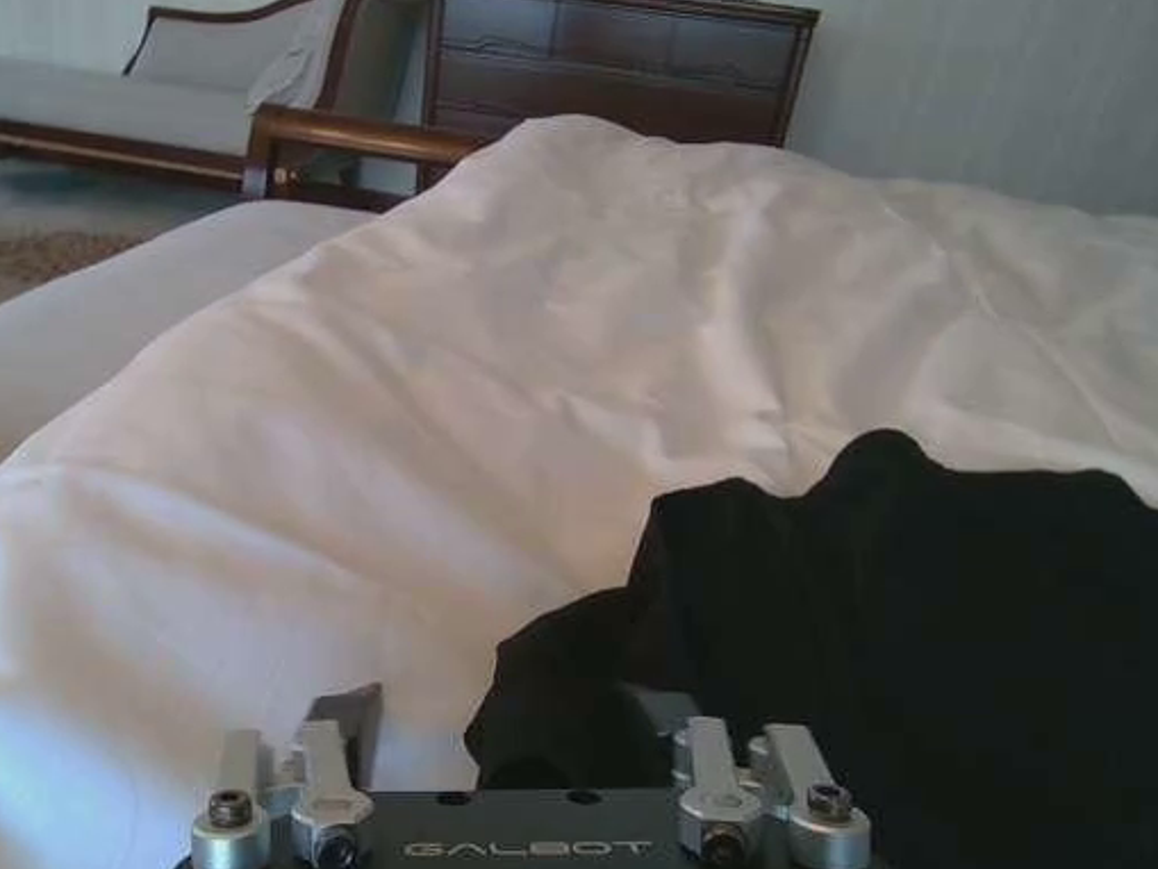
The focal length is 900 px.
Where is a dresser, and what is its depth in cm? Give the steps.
Location: (663, 62)
Edge pixels: (429, 49), (799, 73)
Size in the image = √((799 - 429)² + (73 - 49)²) = 371 px
True size ≈ 108.9 cm
Depth = focal length × true size / size in the image = 900 × 108.9 / 371 = 264.2 cm
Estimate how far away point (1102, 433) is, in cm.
45.8
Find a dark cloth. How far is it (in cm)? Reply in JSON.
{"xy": [965, 631], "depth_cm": 28.3}
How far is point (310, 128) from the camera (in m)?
1.529
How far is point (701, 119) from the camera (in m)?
2.650
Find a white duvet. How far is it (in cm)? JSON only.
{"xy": [399, 449], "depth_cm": 31.3}
